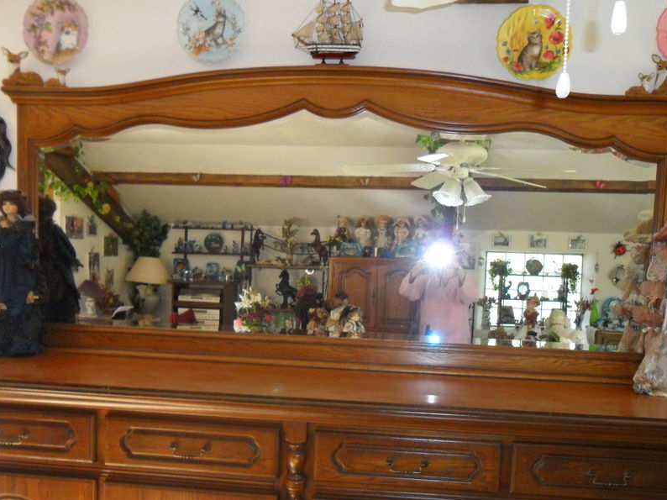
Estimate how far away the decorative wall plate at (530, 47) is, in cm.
184.5
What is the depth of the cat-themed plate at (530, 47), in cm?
184.5
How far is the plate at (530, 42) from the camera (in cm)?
184.5
